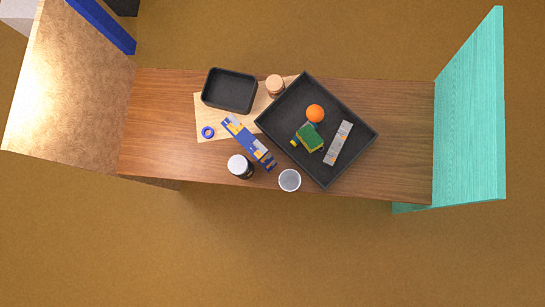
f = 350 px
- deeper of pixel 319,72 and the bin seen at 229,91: pixel 319,72
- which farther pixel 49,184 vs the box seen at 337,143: pixel 49,184
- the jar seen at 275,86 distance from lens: 4.6 feet
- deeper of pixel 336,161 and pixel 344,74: pixel 344,74
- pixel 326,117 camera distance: 4.8 feet
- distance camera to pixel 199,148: 4.9 feet
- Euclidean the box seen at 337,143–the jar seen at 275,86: 1.1 feet
